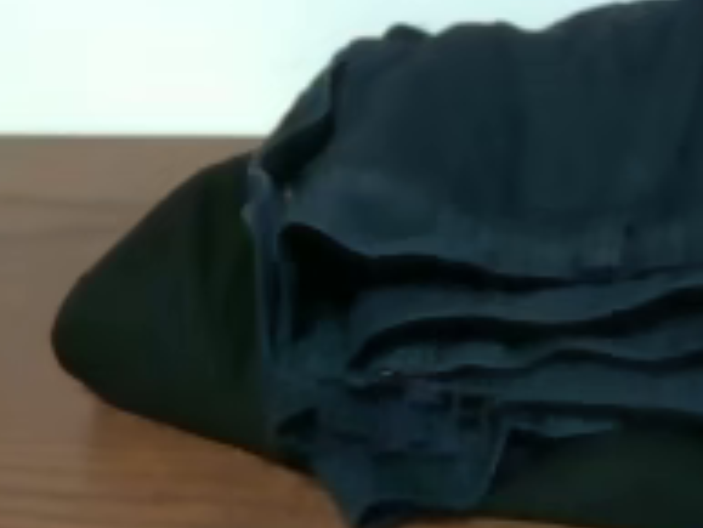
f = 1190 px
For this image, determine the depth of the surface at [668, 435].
33.6 centimetres
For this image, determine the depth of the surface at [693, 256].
33.2 centimetres
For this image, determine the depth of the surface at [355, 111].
41.7 centimetres
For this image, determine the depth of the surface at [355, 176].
37.4 centimetres
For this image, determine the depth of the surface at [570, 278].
34.9 centimetres
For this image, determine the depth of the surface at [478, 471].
34.7 centimetres
